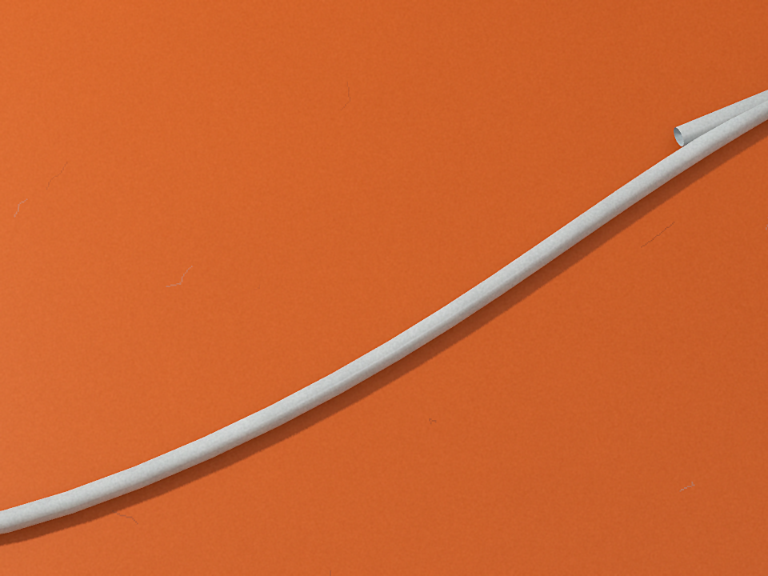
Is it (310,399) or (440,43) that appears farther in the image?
(440,43)

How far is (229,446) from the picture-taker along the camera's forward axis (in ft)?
1.714

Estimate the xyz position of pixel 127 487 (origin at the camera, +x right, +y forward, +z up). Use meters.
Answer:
(-0.072, 0.516, -0.056)

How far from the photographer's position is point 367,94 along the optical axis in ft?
1.883

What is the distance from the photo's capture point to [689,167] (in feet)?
1.847

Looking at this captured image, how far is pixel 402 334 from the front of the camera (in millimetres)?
536

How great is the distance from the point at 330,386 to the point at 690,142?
0.136 meters

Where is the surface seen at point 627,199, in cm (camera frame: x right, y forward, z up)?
(7.4, 55.4, 2.7)

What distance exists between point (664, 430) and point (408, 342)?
0.078m

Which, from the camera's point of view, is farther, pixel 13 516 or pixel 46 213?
pixel 46 213

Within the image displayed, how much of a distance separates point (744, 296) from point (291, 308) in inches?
5.32

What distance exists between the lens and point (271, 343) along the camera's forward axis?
540 mm

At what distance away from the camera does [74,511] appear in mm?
515

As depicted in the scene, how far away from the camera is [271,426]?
52.5 centimetres

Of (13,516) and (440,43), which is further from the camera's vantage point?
(440,43)

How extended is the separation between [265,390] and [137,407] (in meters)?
0.037

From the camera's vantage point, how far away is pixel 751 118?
566 mm

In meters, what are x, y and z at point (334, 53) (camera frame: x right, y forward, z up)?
(-0.016, 0.580, 0.074)

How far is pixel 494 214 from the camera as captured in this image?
21.97 inches

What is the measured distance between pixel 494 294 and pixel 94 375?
120 millimetres

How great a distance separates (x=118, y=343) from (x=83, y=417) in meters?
0.025
